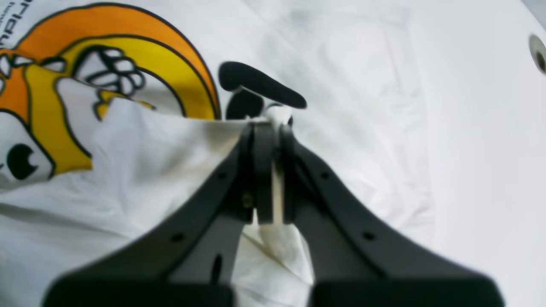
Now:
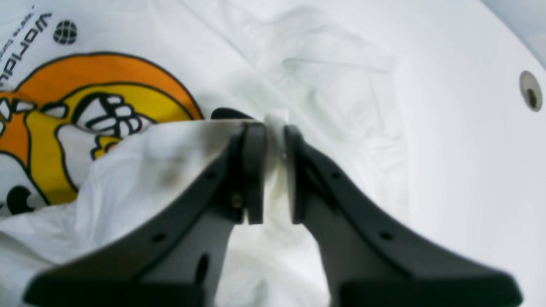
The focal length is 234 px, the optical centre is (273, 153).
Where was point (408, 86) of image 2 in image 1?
[424, 45]
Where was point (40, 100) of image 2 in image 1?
[38, 55]
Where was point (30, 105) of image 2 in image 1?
[29, 60]
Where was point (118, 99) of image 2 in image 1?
[118, 53]
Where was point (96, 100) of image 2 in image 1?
[94, 54]
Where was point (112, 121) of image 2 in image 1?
[113, 76]
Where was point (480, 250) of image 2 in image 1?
[499, 215]
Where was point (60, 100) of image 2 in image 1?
[58, 54]
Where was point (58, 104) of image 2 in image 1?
[56, 58]
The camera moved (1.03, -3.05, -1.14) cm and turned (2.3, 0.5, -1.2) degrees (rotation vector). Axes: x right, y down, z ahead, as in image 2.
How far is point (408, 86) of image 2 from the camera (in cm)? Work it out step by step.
Same point in image 1: (424, 45)
Lens distortion: small
Corrected for the turn = (424, 45) rotated by (-2.3, -0.5, 1.2) degrees = (421, 60)
Shift in y = 60 − 86 = -26 px
Pixels from centre = 60 − 153 = -93 px
Depth = (focal length × move down − pixels from centre × move ahead) / shift = (234 × (-3.05) − (-93) × (-1.14)) / (-26) = (-713.7 − 106.02) / (-26) = -819.72 / (-26) = 31.5 cm
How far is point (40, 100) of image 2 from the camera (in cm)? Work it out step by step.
Same point in image 1: (38, 55)
Lens distortion: small
Corrected for the turn = (38, 55) rotated by (-2.3, -0.5, 1.2) degrees = (40, 60)
Shift in y = 60 − 100 = -40 px
Pixels from centre = 60 − 153 = -93 px
Depth = (focal length × move down − pixels from centre × move ahead) / shift = (234 × (-3.05) − (-93) × (-1.14)) / (-40) = (-713.7 − 106.02) / (-40) = -819.72 / (-40) = 20.5 cm
